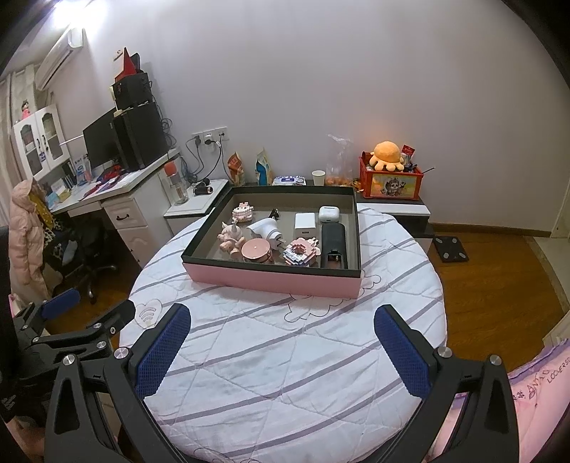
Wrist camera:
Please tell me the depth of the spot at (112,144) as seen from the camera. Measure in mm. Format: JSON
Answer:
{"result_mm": 1050}
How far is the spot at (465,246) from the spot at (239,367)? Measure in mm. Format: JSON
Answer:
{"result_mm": 1739}
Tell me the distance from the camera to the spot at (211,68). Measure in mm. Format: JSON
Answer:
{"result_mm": 907}
